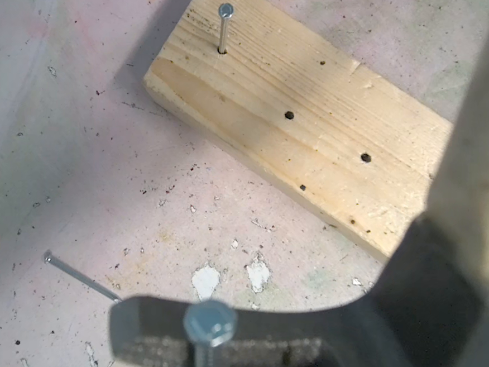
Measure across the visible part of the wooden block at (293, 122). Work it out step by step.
Real span ≈ 8.0 cm
Edge pixels: (259, 173), (342, 52)
Apparent span = √((342 − 259)² + (173 − 52)²) = 147 px
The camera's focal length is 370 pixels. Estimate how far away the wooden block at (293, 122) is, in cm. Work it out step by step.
Depth = focal length × real span ÷ apparent span = 370 × 8.0 ÷ 147 = 20.1 cm
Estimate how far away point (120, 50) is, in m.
0.262
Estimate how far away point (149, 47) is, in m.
0.261
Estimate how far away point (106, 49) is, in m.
0.263
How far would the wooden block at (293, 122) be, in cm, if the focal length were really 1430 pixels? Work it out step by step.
Depth = focal length × real span ÷ apparent span = 1430 × 8.0 ÷ 147 = 77.8 cm
